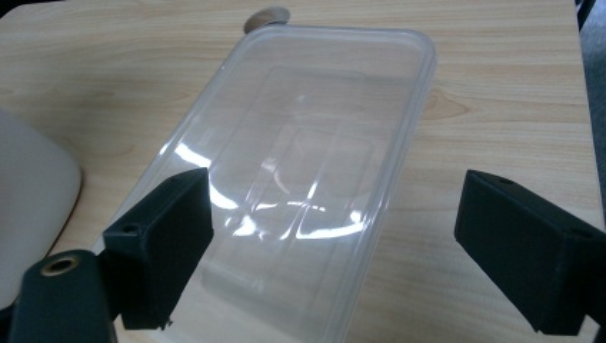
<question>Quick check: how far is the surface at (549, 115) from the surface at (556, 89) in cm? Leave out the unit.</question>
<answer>2.1</answer>
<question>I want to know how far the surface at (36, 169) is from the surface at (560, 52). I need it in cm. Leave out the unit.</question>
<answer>37.1</answer>
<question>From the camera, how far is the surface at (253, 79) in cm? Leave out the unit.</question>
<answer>27.2</answer>
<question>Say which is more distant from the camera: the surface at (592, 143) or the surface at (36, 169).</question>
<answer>surface at (36, 169)</answer>
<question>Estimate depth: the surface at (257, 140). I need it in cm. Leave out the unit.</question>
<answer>23.3</answer>
